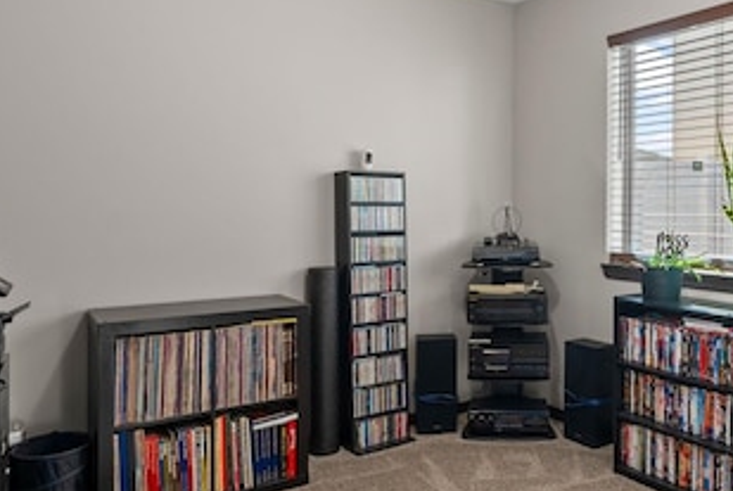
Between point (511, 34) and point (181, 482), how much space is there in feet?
10.6

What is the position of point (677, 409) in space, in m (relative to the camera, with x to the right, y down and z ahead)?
(1.41, 0.74, 2.86)

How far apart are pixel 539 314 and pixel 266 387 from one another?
1.53 metres

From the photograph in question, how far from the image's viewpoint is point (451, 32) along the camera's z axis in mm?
4067

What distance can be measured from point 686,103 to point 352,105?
1.81 meters

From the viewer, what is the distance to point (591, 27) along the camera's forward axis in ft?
12.1

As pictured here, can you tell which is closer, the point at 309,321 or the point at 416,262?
the point at 309,321

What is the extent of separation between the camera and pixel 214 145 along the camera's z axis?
3437 mm

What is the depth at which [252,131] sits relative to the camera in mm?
3527

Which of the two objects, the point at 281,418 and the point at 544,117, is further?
the point at 544,117

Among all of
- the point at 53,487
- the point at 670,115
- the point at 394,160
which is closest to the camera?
the point at 53,487

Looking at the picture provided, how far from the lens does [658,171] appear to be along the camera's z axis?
11.1 feet

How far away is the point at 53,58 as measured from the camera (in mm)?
3086

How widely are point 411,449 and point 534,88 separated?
2.31 metres

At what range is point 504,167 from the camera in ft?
14.1

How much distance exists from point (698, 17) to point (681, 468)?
2.13m

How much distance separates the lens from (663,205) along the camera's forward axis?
3.38m

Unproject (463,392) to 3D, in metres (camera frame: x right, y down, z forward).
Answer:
(0.64, 0.93, 4.23)

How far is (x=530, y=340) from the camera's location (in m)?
3.79

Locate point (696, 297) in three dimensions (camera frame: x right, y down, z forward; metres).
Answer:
(1.61, 0.25, 3.05)

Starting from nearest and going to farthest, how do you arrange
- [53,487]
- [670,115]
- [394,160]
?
1. [53,487]
2. [670,115]
3. [394,160]

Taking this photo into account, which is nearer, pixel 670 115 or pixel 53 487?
pixel 53 487

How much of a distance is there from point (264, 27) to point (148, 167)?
93cm
